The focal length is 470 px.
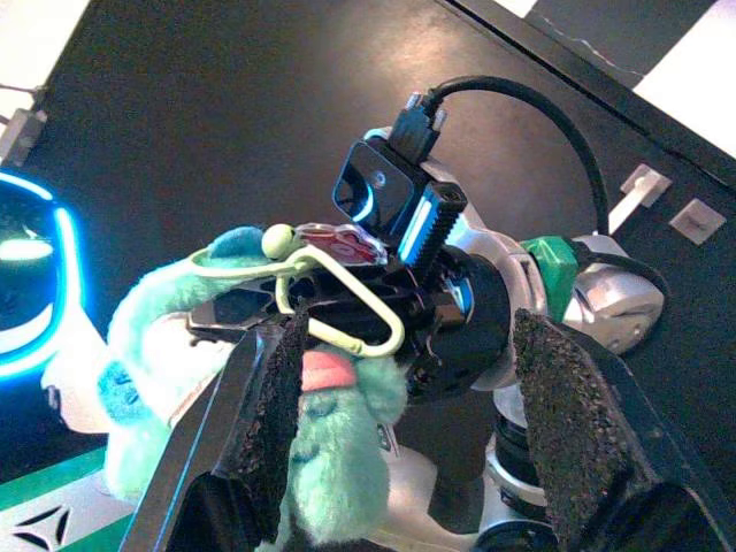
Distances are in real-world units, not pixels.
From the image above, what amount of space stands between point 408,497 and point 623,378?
29.1 centimetres

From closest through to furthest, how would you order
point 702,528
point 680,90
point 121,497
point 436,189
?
point 702,528 → point 121,497 → point 436,189 → point 680,90

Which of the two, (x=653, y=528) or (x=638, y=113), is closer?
(x=653, y=528)

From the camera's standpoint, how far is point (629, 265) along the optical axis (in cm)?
22.9

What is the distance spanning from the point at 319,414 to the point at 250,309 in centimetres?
3.5

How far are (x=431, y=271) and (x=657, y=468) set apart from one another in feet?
0.36

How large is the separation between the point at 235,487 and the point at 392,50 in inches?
32.30

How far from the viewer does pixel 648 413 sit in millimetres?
72

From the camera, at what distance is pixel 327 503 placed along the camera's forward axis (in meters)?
0.11

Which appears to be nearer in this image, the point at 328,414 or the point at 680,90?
the point at 328,414

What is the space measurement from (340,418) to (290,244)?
0.05m

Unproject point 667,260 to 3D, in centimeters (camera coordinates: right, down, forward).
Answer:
(44.5, -1.3, 69.2)

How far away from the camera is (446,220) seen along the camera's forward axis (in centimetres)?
16.1

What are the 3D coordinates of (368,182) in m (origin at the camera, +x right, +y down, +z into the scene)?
(0.000, -0.037, 0.198)

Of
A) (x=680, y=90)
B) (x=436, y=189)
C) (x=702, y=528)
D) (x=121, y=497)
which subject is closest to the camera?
(x=702, y=528)

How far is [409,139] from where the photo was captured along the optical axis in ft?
0.62

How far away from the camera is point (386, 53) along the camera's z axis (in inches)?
30.86

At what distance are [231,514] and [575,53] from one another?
2.724 ft

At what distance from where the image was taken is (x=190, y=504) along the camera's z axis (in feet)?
0.21

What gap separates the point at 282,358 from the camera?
9.1 centimetres

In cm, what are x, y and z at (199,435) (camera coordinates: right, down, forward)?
(-2.6, 2.5, 7.1)

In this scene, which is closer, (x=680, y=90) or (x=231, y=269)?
(x=231, y=269)

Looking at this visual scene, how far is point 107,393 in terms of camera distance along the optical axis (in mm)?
122
